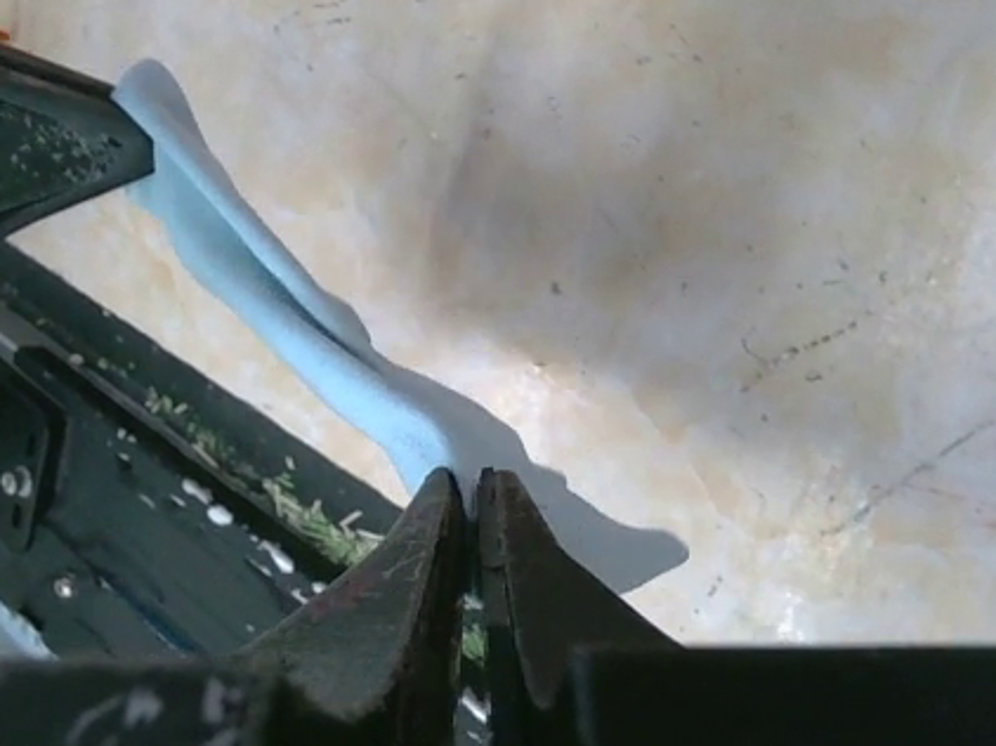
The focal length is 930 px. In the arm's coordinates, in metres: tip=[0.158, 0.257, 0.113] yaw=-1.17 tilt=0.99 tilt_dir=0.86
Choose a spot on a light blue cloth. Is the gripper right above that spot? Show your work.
Light blue cloth: at (430, 428)
Where the gripper would land: (711, 430)
Offset right in the picture: about -0.008 m
Offset up in the picture: about 0.009 m
Picture right, in the arm's axes = (cos(yaw), sin(yaw)) = (cos(-1.17), sin(-1.17)) = (0.390, -0.921)
Picture up, in the arm's axes = (-sin(yaw), cos(yaw)) = (0.921, 0.390)
Move = offset right * picture right + offset up * picture up = -0.008 * (0.390, -0.921) + 0.009 * (0.921, 0.390) = (0.005, 0.011) m
New position = tip + move = (0.158, 0.257) + (0.005, 0.011) = (0.163, 0.268) m
Distance to move = sqrt(0.005^2 + 0.011^2) = 0.012 m
Lined up (within 0.02 m)? 0.012 < 0.02, so yes
